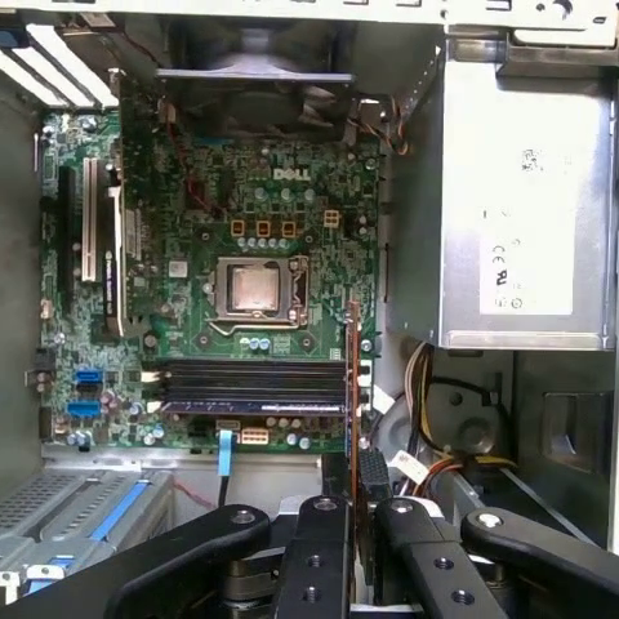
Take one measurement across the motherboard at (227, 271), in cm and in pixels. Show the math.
Actual span ~ 24.3 cm
Edges: (42, 261), (375, 280)
Span in the image = sqrt((375 - 42)**2 + (280 - 261)**2) = 334 px
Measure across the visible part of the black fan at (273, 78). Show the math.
Actual span ~ 8.4 cm
Edges: (162, 76), (351, 81)
Span in the image = sqrt((351 - 162)**2 + (81 - 76)**2) = 189 px
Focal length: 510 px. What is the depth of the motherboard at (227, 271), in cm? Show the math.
Depth = focal length * actual span / span in the image = 510 * 24.3 / 334 = 37.1 cm
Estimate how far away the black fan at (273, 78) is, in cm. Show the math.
Depth = focal length * actual span / span in the image = 510 * 8.4 / 189 = 22.7 cm
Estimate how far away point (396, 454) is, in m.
0.39
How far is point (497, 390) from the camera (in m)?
0.39
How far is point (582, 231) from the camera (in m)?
0.23
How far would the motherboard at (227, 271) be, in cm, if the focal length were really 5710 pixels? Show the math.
Depth = focal length * actual span / span in the image = 5710 * 24.3 / 334 = 415.4 cm
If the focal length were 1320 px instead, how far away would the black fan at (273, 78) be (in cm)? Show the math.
Depth = focal length * actual span / span in the image = 1320 * 8.4 / 189 = 58.7 cm
